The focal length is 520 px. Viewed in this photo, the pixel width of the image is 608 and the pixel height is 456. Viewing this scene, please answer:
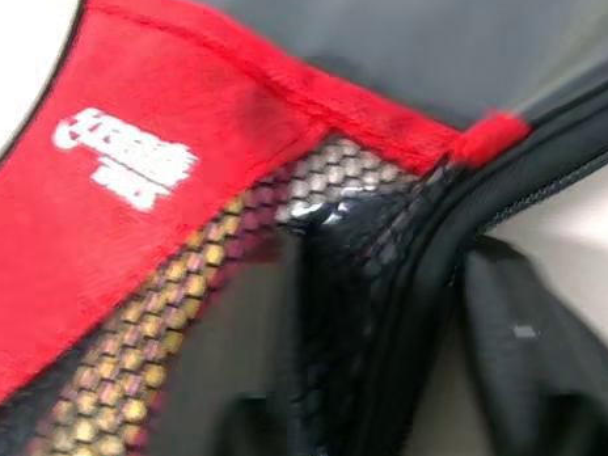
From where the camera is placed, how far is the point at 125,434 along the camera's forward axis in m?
0.08

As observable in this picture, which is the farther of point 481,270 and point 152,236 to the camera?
point 152,236

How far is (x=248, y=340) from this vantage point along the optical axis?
0.07 metres

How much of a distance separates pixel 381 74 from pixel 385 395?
0.208ft

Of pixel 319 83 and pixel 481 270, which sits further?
pixel 319 83

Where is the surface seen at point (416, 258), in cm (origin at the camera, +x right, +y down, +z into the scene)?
(1.8, 0.5, 8.4)

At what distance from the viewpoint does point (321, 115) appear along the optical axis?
0.338ft

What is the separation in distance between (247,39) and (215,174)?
3.3 centimetres

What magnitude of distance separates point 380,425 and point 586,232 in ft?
0.17

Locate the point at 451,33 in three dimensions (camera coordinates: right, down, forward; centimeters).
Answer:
(3.1, -4.1, 10.6)

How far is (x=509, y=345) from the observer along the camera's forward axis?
0.07 metres

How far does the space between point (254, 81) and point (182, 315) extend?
0.05 m

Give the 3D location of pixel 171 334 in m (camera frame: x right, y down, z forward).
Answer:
(-0.022, 0.018, 0.088)

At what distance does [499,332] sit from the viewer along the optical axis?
2.68 inches

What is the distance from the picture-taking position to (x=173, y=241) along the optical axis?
0.10m

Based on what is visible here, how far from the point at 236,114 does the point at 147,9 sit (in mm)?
38

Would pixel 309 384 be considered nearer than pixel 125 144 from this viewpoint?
Yes

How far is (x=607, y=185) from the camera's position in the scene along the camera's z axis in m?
0.09

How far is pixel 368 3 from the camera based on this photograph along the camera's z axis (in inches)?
4.47

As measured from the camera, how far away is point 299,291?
0.08 meters
